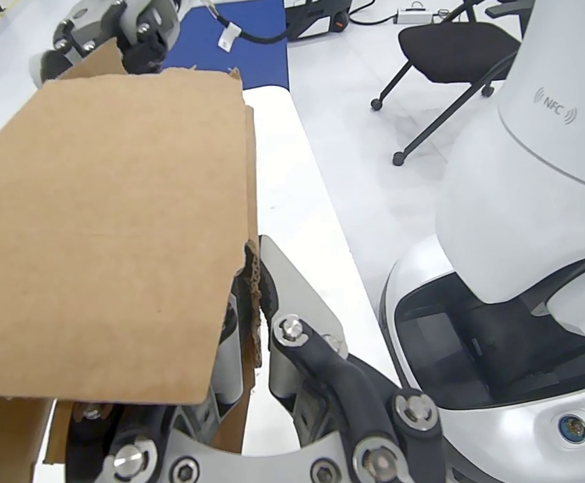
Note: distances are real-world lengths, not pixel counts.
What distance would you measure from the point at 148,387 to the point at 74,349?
1.5 centimetres

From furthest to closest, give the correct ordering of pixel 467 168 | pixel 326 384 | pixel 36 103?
pixel 467 168
pixel 36 103
pixel 326 384

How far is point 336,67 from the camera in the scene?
212.5 centimetres

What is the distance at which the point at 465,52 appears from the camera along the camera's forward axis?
1.309 metres

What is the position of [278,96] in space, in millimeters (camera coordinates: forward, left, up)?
(713, 29, 310)

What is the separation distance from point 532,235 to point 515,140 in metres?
0.084

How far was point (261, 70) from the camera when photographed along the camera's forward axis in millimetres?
1538

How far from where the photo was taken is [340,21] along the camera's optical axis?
239.4 centimetres

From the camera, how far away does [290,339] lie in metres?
0.085

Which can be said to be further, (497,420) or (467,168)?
(497,420)

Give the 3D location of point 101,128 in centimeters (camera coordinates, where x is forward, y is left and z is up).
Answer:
(9.9, 6.0, 3.6)

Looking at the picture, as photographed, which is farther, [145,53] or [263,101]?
[263,101]

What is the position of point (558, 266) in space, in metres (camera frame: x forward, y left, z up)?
(0.310, -0.233, -0.022)

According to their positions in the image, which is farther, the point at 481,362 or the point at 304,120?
the point at 304,120

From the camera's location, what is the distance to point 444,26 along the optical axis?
4.776 ft

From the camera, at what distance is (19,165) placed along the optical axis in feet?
0.266

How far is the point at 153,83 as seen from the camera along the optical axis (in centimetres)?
12.6

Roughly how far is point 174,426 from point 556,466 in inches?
31.30

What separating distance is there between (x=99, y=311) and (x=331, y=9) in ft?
9.149

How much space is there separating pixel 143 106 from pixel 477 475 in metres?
0.866

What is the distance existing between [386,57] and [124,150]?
8.093 ft

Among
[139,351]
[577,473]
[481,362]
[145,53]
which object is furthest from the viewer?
[481,362]

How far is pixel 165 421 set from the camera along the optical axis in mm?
60
